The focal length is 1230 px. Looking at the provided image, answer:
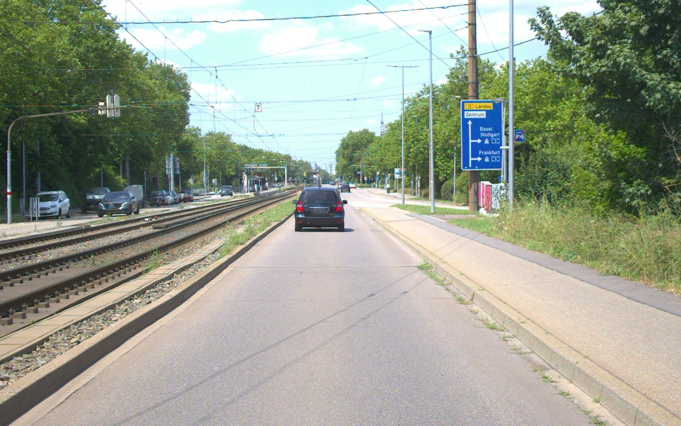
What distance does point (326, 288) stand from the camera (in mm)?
18940

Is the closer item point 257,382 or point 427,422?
point 427,422

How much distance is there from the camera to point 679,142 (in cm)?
1967

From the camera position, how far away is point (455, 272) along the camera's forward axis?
837 inches

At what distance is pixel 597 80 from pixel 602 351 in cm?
1015

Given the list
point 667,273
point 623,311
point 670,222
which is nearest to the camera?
point 623,311

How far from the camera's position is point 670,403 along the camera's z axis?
807 cm

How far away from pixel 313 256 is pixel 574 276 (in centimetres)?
948

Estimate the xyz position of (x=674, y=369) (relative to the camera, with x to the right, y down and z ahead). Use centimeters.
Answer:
(257, 120, 943)

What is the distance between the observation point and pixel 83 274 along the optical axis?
22186 millimetres

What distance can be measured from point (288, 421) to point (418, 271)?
14.6 metres

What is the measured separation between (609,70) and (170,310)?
8.08 m

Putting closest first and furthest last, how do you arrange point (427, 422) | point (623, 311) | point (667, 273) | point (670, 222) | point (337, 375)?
1. point (427, 422)
2. point (337, 375)
3. point (623, 311)
4. point (667, 273)
5. point (670, 222)

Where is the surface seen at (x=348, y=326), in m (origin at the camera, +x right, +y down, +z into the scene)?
(0.09, 1.27, 13.91)

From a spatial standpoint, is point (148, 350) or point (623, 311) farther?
point (623, 311)

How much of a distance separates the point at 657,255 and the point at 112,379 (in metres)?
9.28

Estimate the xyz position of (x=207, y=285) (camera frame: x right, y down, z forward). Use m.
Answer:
(-2.06, 1.12, 18.97)

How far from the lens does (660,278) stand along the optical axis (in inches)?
658

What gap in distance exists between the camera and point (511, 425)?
829 cm

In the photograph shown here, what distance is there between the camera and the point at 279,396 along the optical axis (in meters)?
9.32

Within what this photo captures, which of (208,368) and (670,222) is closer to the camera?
(208,368)

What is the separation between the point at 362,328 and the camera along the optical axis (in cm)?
1369

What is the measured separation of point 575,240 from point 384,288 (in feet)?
17.7
